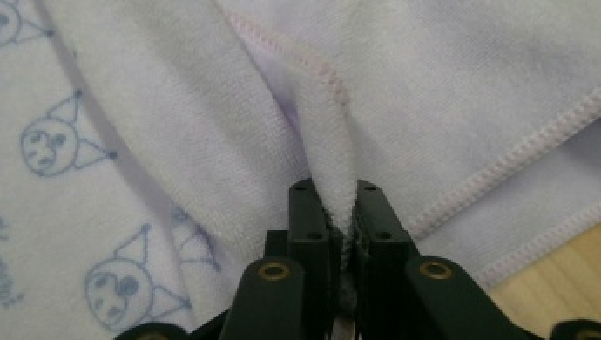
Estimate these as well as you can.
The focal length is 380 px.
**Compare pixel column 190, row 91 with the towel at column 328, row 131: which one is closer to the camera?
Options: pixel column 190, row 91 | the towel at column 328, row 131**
the towel at column 328, row 131

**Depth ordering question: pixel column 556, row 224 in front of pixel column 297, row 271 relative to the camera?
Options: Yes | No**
No

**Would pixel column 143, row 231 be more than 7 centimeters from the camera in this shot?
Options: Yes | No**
Yes

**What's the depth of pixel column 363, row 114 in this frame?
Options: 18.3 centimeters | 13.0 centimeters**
13.0 centimeters

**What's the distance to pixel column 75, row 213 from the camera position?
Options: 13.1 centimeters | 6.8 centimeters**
13.1 centimeters

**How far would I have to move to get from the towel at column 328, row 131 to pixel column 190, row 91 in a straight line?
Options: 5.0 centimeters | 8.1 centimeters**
5.0 centimeters

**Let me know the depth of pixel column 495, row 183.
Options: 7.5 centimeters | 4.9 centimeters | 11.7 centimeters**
11.7 centimeters

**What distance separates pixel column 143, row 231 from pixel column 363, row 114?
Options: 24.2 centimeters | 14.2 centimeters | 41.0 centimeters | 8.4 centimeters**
8.4 centimeters

